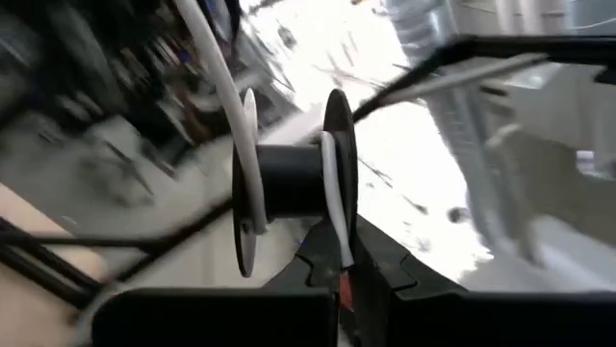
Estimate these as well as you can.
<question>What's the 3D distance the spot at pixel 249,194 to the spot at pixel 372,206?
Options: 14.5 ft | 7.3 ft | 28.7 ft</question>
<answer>14.5 ft</answer>
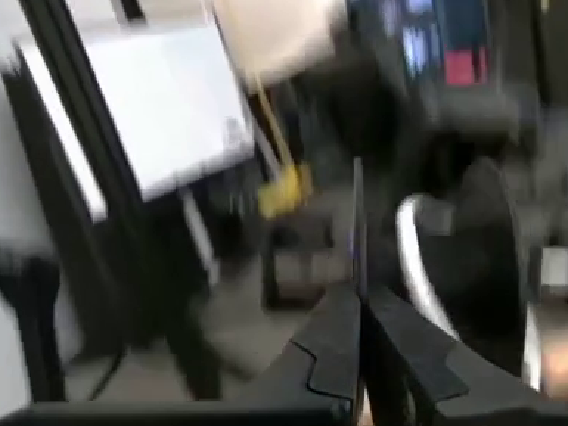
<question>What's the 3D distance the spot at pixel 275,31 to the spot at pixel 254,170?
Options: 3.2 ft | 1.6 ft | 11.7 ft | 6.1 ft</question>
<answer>3.2 ft</answer>
